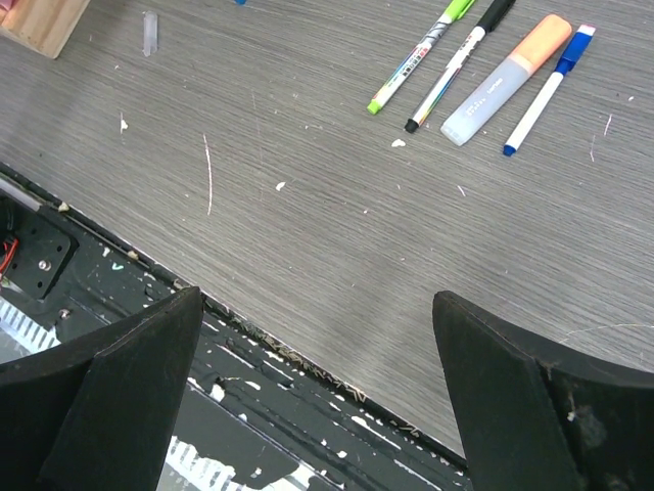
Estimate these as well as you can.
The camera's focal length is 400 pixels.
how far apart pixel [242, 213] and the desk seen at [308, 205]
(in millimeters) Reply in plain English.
Approximately 61 millimetres.

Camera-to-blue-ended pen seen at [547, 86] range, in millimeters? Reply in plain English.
The depth is 300 millimetres.

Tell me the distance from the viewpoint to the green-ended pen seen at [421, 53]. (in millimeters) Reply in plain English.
Somewhere near 330 millimetres.

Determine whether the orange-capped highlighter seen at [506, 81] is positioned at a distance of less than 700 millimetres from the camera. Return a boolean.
true

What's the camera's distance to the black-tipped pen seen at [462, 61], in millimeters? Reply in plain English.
Close to 321 millimetres.

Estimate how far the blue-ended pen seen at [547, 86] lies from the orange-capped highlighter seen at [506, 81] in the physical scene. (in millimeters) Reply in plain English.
Somewhere around 31 millimetres.

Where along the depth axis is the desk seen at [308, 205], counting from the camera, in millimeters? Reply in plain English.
About 343 millimetres.

